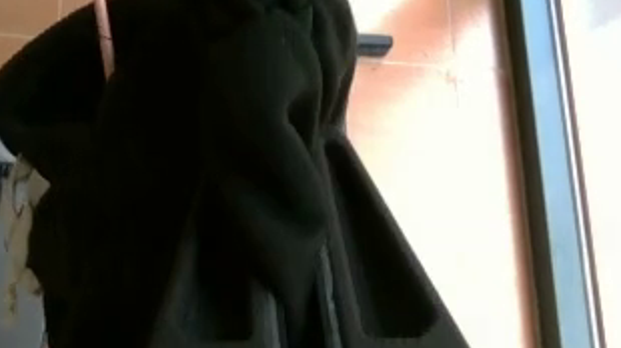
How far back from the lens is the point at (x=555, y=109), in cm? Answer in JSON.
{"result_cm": 136.2}
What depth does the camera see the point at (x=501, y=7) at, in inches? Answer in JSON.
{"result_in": 55.8}
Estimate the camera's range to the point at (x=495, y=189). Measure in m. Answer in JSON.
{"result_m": 1.311}
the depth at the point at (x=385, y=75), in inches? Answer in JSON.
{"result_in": 51.9}
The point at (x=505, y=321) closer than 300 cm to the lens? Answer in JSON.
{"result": true}
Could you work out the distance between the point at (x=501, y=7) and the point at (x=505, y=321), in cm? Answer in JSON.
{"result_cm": 65.0}
